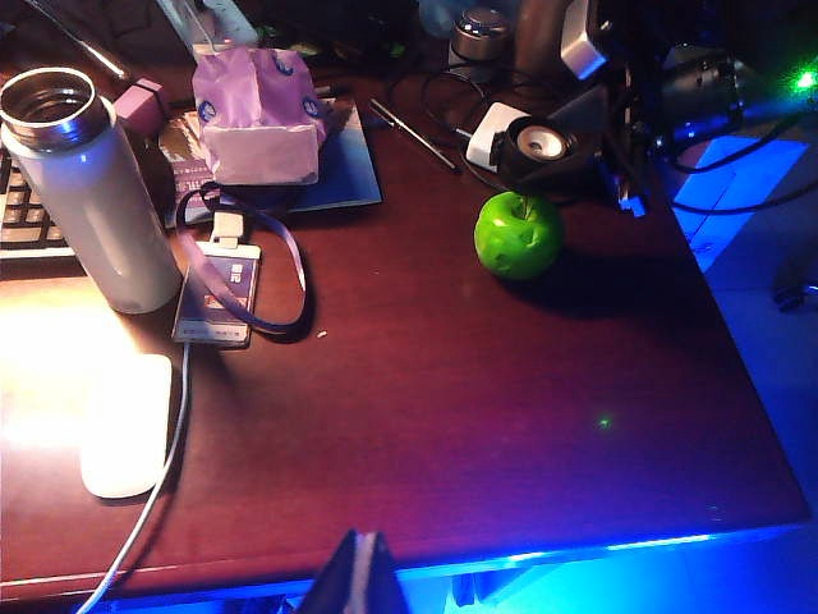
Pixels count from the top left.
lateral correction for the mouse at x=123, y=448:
Left
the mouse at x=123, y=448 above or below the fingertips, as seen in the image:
Above
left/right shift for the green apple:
9.0 cm to the right
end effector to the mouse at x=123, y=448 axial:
25.9 cm
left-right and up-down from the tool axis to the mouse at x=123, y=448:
21.1 cm to the left, then 21.9 cm down
